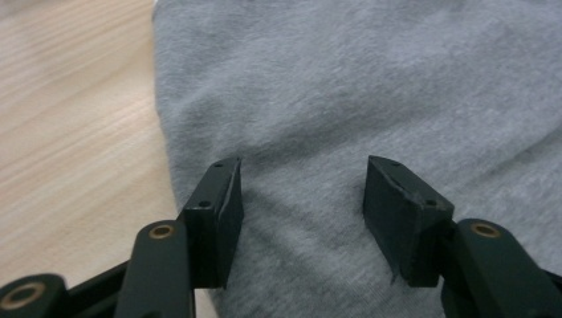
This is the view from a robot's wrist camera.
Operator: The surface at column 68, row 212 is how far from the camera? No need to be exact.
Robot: 11 cm, roughly.
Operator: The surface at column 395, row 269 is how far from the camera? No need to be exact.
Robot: 8 cm, roughly.
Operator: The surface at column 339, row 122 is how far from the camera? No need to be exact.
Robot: 11 cm, roughly.
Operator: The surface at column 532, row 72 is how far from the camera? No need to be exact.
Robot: 13 cm, roughly.
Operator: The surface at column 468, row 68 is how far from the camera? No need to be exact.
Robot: 13 cm, roughly.
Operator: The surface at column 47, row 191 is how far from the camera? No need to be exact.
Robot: 12 cm, roughly.
